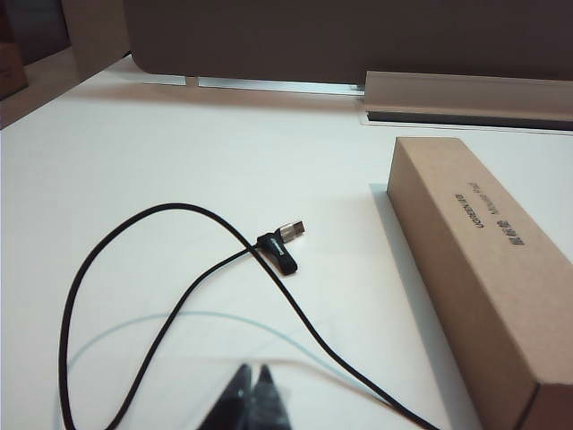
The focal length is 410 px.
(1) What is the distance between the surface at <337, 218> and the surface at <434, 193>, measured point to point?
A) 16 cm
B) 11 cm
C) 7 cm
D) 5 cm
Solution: B) 11 cm
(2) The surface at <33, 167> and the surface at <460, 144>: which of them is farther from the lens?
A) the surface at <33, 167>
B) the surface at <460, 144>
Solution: A) the surface at <33, 167>
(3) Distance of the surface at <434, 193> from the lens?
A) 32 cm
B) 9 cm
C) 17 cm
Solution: A) 32 cm
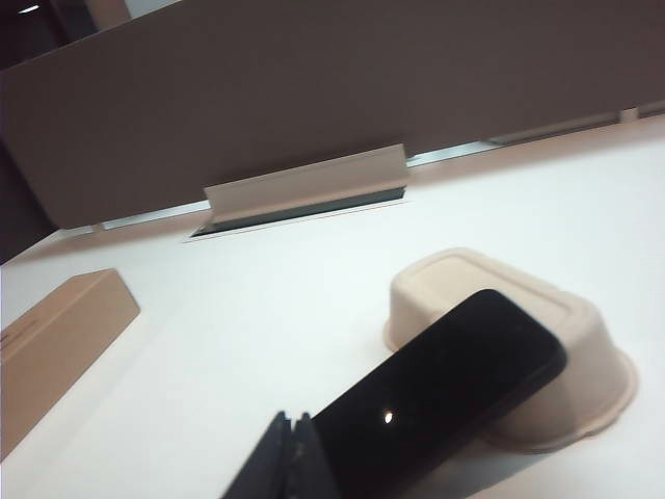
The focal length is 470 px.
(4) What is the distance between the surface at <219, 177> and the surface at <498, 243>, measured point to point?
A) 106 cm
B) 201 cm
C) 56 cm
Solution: C) 56 cm
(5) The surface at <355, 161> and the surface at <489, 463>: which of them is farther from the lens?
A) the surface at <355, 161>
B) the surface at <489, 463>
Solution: A) the surface at <355, 161>
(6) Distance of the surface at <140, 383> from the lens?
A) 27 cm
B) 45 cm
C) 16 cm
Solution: B) 45 cm
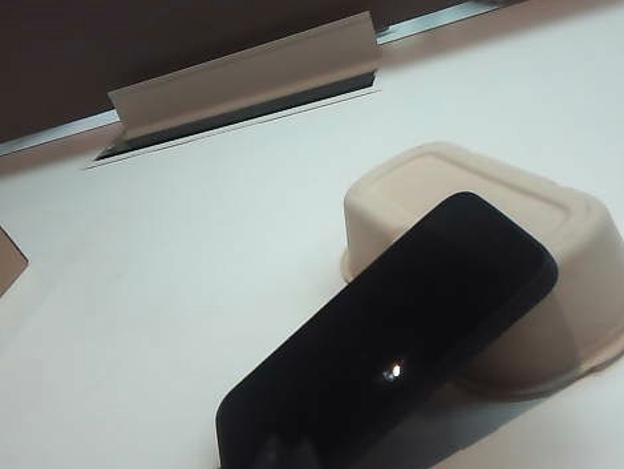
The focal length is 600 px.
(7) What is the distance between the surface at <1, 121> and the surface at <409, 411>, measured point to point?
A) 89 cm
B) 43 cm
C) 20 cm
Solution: A) 89 cm
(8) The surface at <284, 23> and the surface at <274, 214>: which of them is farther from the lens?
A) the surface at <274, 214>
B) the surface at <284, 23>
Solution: B) the surface at <284, 23>
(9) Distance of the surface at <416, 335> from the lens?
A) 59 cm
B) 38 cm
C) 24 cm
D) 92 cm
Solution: C) 24 cm
